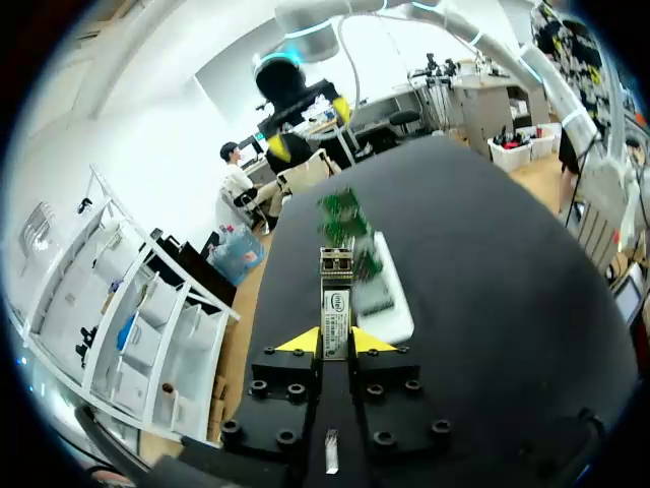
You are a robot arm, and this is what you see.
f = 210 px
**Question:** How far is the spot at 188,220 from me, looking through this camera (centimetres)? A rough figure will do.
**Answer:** Roughly 201 centimetres.

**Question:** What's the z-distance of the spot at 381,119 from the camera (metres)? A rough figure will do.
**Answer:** Roughly 2.41 metres.

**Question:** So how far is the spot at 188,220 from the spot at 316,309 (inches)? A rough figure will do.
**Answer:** Roughly 92 inches.

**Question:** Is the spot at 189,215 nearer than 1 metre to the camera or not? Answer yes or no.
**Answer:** No.

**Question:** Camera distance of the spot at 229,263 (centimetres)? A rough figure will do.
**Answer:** Roughly 195 centimetres.

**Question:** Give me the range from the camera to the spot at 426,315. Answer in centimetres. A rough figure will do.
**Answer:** Roughly 28 centimetres.

